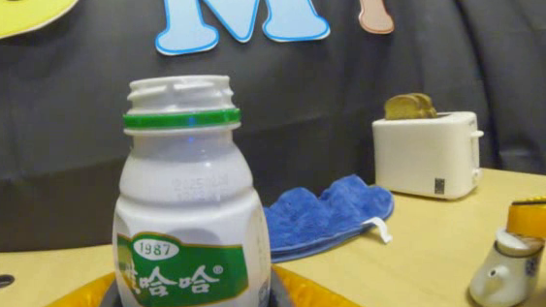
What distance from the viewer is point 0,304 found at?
19.4cm

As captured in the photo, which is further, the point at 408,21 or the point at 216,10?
the point at 408,21

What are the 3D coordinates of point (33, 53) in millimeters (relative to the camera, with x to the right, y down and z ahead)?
(-337, -166, 327)

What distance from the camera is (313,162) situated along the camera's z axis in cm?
49.2

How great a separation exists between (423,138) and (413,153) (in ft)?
0.104

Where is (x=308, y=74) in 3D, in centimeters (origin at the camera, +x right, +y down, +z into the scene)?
(6.2, -14.2, 48.2)

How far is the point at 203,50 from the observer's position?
41.9 centimetres

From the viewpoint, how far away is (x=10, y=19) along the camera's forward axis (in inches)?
11.68

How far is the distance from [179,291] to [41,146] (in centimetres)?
39.2

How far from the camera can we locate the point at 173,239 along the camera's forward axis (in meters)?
0.082

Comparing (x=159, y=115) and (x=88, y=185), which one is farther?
(x=88, y=185)

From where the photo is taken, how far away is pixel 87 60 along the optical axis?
14.13 inches

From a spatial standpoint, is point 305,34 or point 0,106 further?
point 305,34

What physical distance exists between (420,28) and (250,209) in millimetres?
700

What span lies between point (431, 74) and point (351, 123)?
27.4cm

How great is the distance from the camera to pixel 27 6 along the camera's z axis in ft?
1.003

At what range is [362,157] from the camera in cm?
52.9
